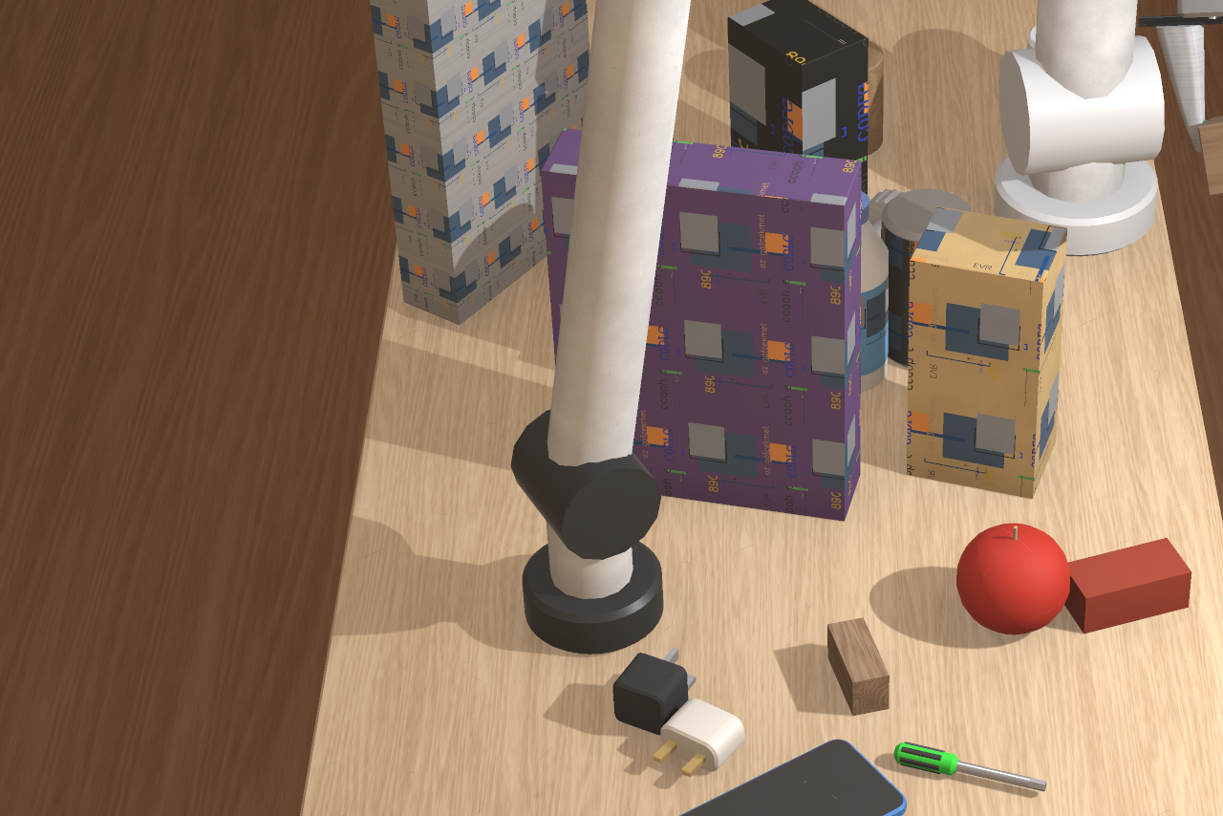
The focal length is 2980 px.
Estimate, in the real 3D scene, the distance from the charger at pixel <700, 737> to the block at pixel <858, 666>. 0.12 m
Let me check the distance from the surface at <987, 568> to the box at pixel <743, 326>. 0.23 m
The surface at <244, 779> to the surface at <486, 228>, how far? 0.93 m
